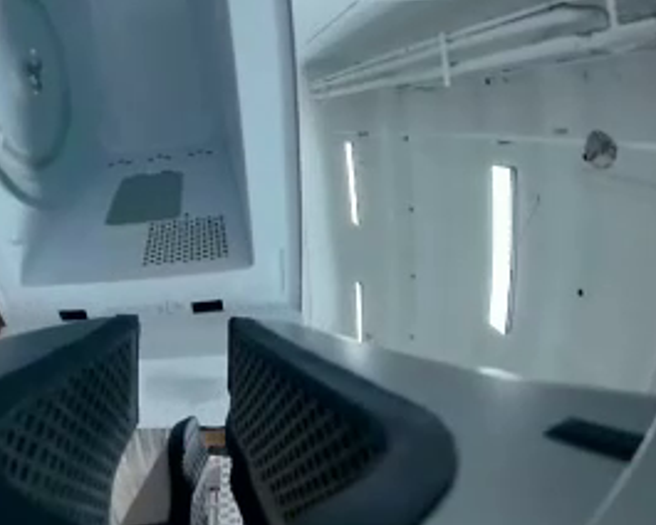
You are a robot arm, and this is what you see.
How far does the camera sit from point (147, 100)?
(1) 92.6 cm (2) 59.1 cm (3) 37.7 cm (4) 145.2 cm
(3)
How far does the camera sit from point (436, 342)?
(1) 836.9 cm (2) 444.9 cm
(2)
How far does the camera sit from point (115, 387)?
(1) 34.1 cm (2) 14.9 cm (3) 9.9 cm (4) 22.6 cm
(3)
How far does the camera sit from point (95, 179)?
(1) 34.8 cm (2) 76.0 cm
(1)
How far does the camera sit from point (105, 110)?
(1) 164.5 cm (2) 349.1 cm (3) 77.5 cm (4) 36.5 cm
(4)
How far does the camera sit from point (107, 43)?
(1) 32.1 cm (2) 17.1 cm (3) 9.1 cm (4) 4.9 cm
(1)
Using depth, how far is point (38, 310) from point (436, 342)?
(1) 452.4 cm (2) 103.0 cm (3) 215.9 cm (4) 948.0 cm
(1)
